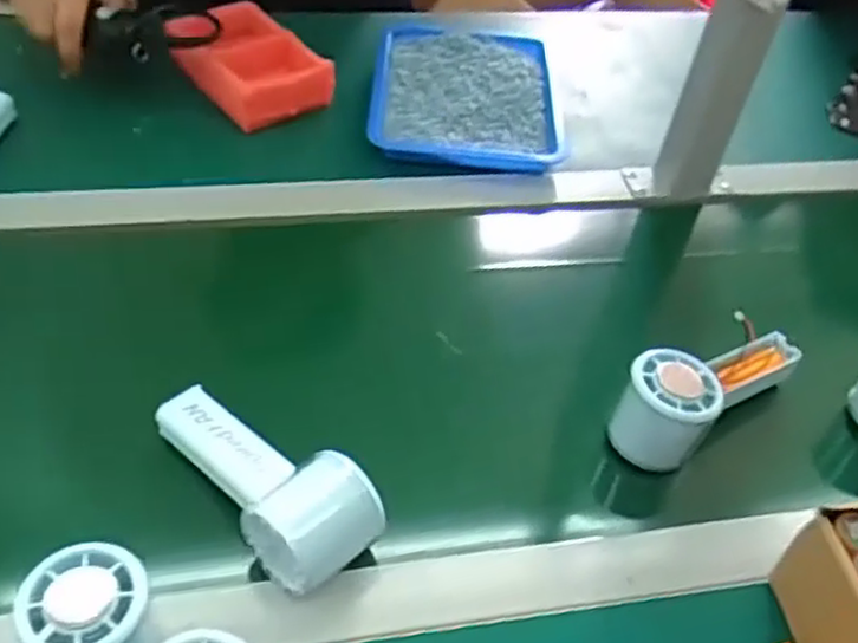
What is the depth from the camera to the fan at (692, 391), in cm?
55.1
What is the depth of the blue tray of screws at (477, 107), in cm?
79.0
